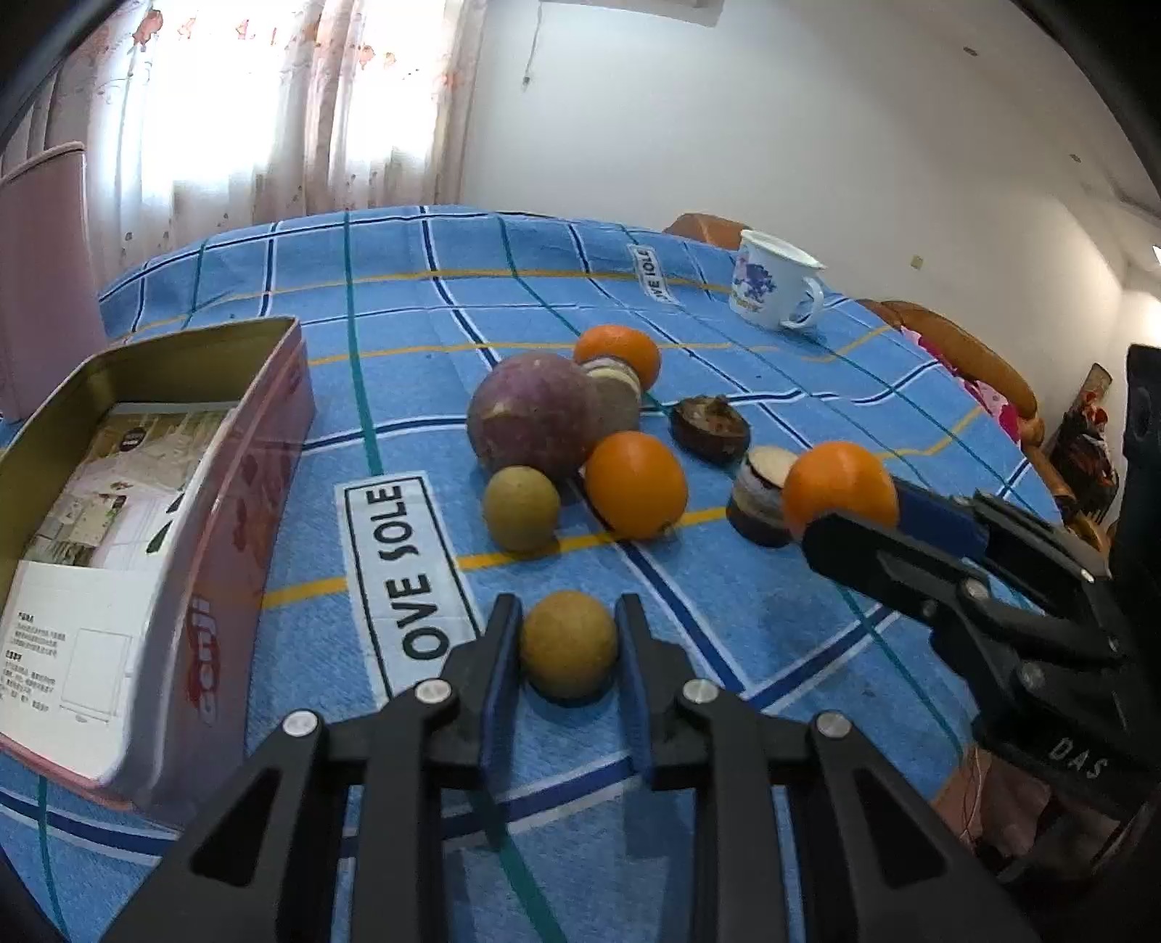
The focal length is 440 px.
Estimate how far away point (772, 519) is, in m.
0.162
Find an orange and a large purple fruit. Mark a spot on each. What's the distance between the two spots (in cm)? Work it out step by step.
Orange: pixel (635, 482), depth ≈ 14.7 cm
Large purple fruit: pixel (534, 410), depth ≈ 14.3 cm
Difference in the image plane ≈ 4.1 cm
Depth difference = 14.7 − 14.3 = 0.4 cm
Total distance = √(difference in the image plane² + depth difference²) = √(4.1² + 0.4²) = 4.1 cm
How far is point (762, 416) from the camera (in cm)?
25.4
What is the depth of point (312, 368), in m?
0.214
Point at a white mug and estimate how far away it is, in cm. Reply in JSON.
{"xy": [771, 292], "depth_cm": 41.0}
